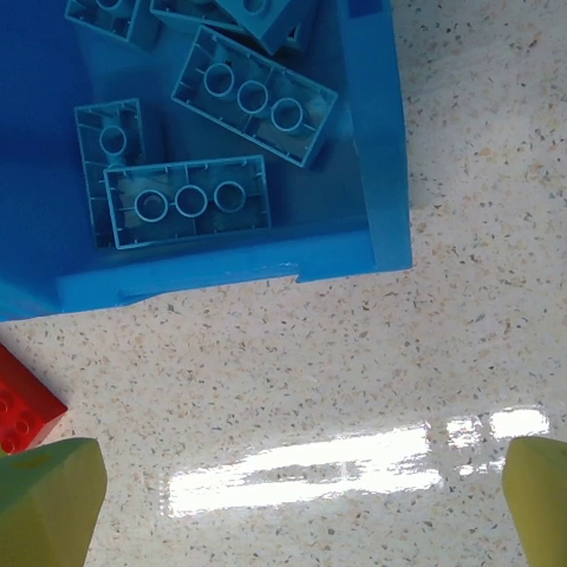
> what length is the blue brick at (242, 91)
around 6.5 cm
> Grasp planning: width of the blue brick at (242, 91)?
around 3.1 cm
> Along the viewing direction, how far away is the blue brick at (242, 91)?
around 18.7 cm
